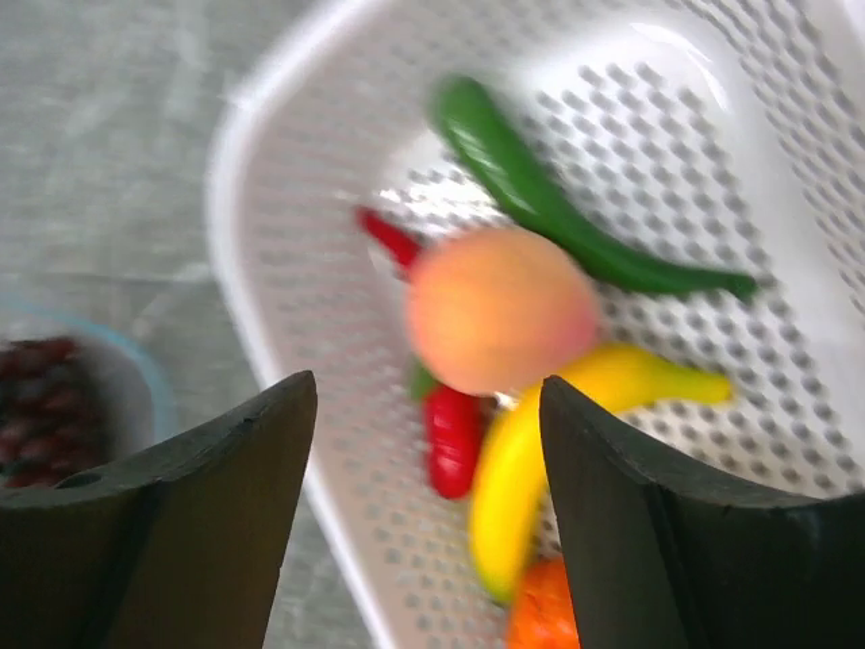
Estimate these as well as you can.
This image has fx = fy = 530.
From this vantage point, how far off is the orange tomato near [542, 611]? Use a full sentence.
The orange tomato near [542, 611] sits 0.239 m from the camera.
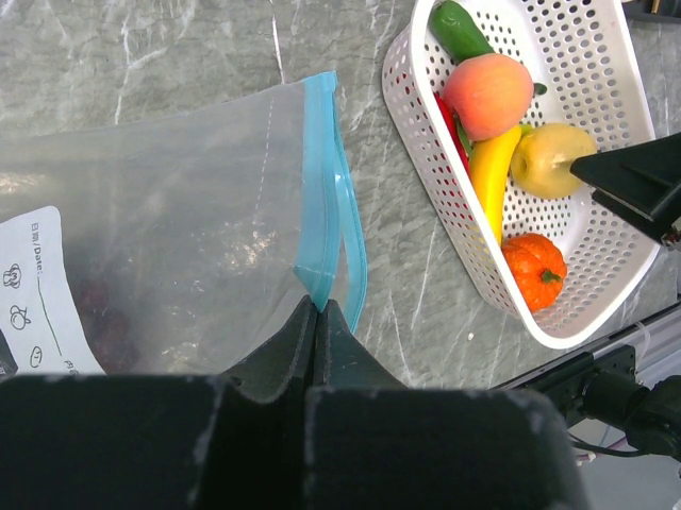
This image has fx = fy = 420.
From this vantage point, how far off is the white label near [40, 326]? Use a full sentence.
The white label near [40, 326] sits 0.177 m from the camera.
